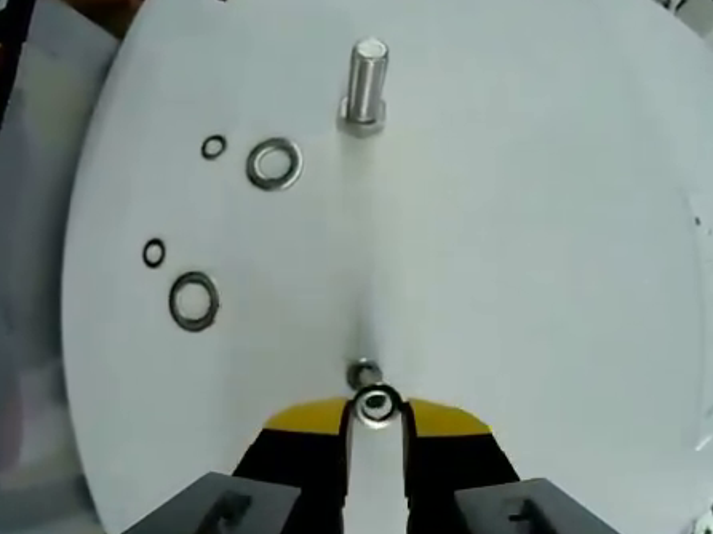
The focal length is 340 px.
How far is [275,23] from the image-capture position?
22.0cm

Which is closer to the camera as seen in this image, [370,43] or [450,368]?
[370,43]

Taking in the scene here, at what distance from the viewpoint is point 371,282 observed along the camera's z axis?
7.64 inches

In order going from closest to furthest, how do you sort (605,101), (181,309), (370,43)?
(370,43) → (181,309) → (605,101)

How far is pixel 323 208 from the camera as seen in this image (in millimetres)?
199

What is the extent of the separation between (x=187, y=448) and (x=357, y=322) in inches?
5.37

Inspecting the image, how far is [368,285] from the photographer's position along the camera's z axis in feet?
0.635

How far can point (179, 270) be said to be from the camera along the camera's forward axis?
0.188 metres

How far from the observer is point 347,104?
0.190 m

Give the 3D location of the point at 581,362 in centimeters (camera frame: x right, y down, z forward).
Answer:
(15.6, 6.8, 19.4)

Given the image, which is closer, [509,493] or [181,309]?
[509,493]

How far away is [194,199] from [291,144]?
71mm

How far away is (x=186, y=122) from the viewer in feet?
0.665

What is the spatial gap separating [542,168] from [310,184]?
16.5cm

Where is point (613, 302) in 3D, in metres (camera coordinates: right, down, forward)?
(0.192, 0.029, 0.202)

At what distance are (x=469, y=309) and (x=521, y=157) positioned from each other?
0.116 m

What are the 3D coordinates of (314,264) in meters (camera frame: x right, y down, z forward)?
(-0.024, -0.001, 0.194)

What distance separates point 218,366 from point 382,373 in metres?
0.096

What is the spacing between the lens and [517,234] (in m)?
0.204

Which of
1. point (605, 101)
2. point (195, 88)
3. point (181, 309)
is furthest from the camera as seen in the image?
point (605, 101)

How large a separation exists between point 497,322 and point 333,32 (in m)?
0.244

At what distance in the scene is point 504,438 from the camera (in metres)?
0.184
